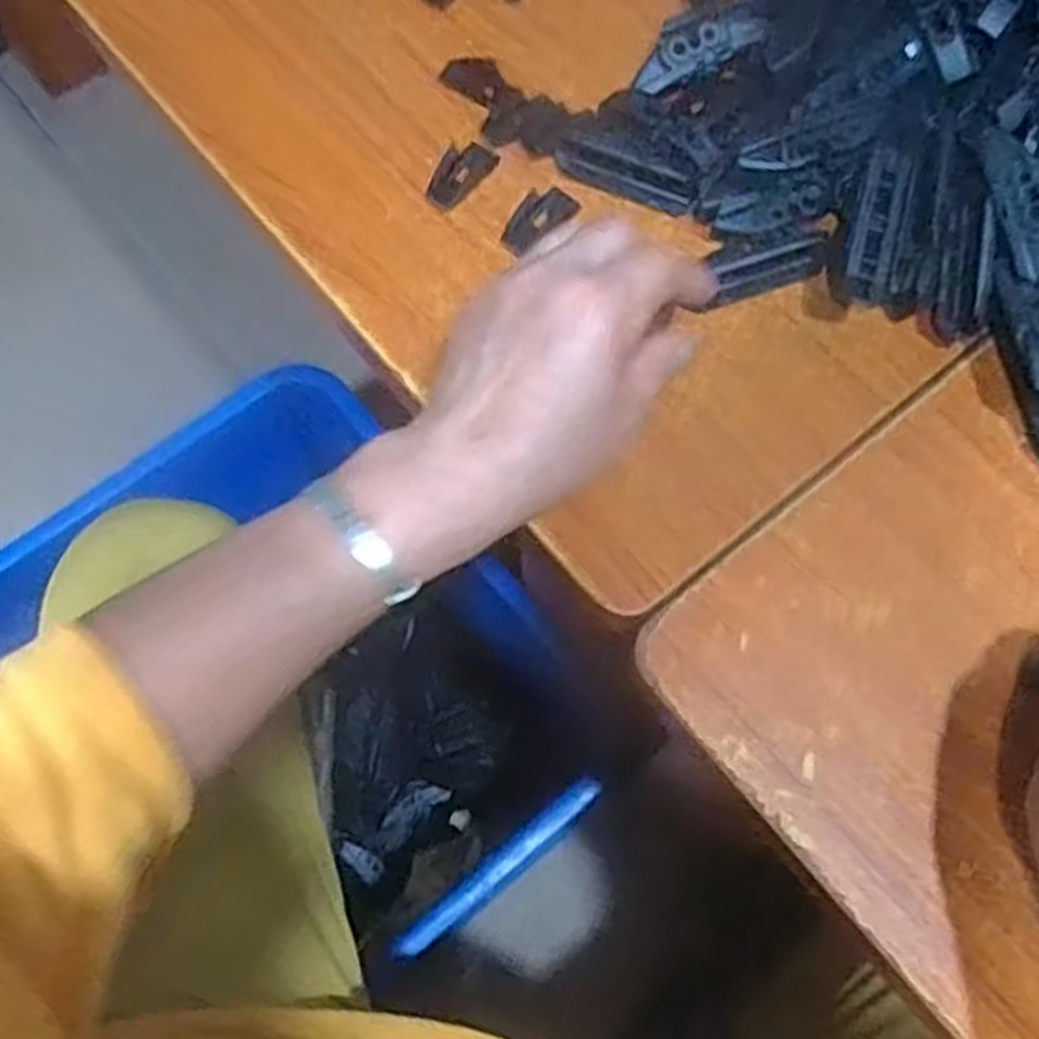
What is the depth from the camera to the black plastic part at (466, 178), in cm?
47.1
